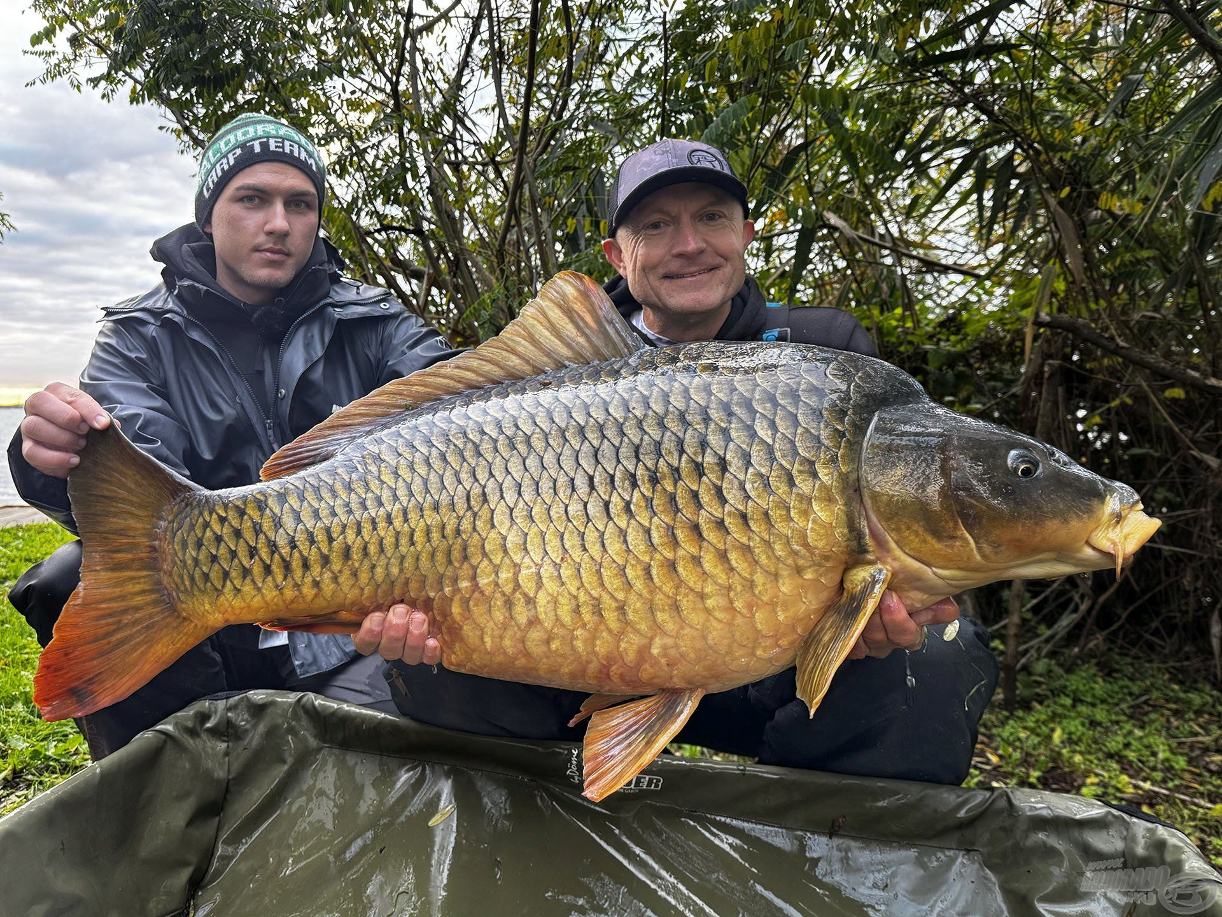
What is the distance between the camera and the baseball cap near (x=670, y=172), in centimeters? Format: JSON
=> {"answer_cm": 138.2}
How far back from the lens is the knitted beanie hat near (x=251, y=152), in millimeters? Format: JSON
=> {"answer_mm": 1648}
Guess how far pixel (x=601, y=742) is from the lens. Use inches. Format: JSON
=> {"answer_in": 40.3}
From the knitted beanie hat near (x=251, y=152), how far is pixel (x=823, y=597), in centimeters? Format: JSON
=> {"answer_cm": 122.0}
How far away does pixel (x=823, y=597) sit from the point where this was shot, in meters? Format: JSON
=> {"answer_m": 0.970}
